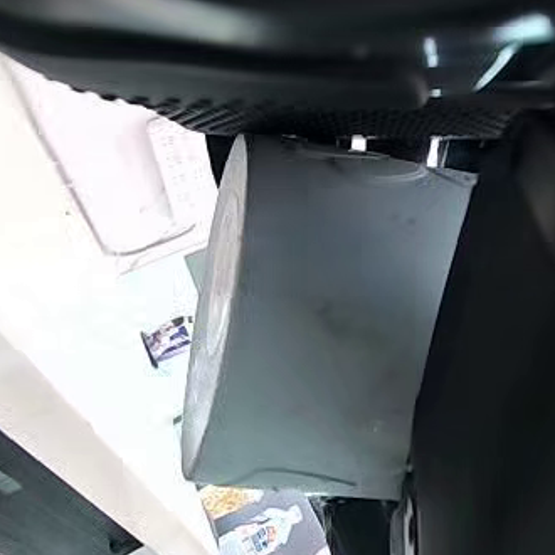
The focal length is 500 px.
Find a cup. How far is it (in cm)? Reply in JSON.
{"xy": [325, 317], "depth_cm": 7.9}
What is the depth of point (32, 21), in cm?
5.1
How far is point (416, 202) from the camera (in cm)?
8.3
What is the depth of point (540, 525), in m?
0.051
